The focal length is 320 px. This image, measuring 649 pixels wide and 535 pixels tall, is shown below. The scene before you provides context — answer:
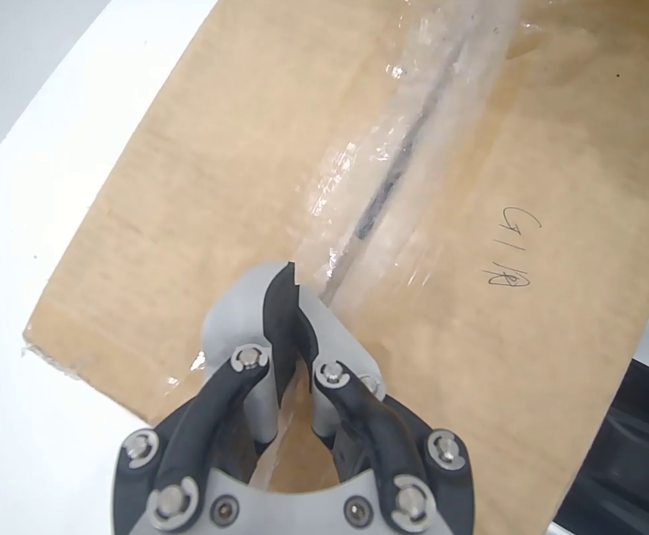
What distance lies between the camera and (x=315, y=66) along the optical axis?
150 millimetres

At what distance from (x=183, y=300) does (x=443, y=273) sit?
0.11m

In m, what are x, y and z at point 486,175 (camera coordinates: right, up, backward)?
(0.068, 0.039, -0.139)

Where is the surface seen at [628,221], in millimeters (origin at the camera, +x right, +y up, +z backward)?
(128, 20, -137)

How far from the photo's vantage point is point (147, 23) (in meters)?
0.35

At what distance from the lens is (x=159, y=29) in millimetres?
353

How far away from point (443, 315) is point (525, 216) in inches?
2.13

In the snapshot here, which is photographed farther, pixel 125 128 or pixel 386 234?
pixel 125 128

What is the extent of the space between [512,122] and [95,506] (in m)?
0.44

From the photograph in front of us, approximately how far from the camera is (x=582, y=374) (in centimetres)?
12.5

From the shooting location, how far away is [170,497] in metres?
0.05

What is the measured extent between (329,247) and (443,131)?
2.80 inches

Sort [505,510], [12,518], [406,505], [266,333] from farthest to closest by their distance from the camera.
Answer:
1. [12,518]
2. [505,510]
3. [266,333]
4. [406,505]

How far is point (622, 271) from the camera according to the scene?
5.24 inches

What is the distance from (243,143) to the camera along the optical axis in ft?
0.47

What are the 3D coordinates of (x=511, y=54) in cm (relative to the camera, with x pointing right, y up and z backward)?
(8.5, 9.7, -15.0)

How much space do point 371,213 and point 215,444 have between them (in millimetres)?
103

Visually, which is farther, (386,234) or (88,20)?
(88,20)

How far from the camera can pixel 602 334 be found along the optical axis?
5.05 inches

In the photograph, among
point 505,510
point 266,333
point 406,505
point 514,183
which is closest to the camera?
point 406,505

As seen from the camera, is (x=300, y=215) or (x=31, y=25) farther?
(x=31, y=25)

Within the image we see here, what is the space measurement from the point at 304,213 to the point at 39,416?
0.36m

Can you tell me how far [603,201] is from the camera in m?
0.14
